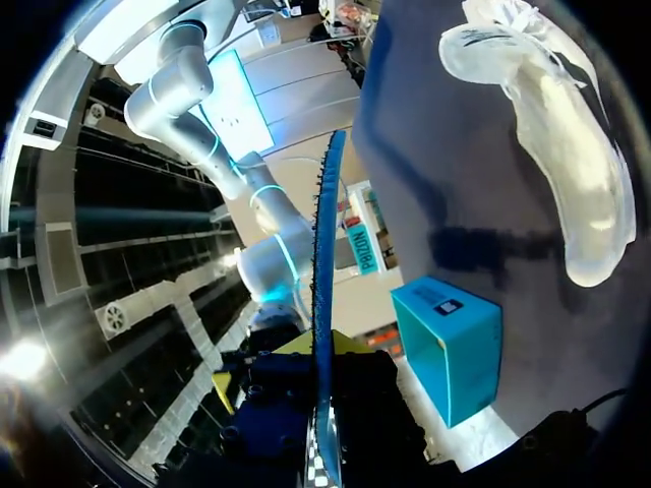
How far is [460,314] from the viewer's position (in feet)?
1.15

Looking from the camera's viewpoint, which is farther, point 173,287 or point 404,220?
point 173,287

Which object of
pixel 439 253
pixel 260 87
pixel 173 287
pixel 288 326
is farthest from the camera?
pixel 173 287

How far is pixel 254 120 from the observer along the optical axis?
154.1 cm

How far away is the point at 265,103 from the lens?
190.5cm

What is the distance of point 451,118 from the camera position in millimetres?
270

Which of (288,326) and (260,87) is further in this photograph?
(260,87)

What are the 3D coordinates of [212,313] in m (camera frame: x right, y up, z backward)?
(-3.193, -1.843, -5.376)

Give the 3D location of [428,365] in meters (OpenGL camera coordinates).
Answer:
(0.354, -0.392, -0.586)

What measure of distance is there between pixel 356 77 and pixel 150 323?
5.72 metres

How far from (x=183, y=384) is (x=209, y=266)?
3.50 meters

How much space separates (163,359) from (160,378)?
1.594 feet

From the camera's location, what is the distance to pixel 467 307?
35.8 centimetres

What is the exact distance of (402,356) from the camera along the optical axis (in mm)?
3911

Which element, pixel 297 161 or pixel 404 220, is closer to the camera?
pixel 404 220

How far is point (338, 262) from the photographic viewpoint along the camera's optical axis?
73.39 inches

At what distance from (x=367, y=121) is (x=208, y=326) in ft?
20.08

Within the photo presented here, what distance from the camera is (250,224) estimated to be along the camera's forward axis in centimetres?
218.2

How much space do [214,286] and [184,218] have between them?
219.2cm

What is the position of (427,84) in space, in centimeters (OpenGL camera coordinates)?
(19.0, 30.1, -27.3)

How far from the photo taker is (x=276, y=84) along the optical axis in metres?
1.86

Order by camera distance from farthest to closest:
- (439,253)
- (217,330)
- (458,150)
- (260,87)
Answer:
(217,330)
(260,87)
(439,253)
(458,150)

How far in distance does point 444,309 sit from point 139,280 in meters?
5.26
